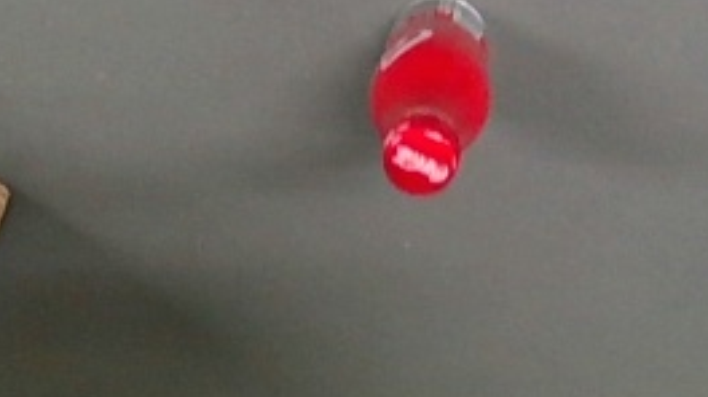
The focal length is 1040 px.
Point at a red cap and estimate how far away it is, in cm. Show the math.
Location: (419, 148)
Edge pixels: (384, 155), (462, 155)
Size in the image = 462 - 384 = 78 px
Physical size ≈ 2.8 cm
Depth = focal length · physical size / size in the image = 1040 · 2.8 / 78 = 37.3 cm
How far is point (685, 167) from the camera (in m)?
0.562
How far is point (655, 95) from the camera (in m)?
0.553
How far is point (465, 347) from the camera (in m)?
0.589
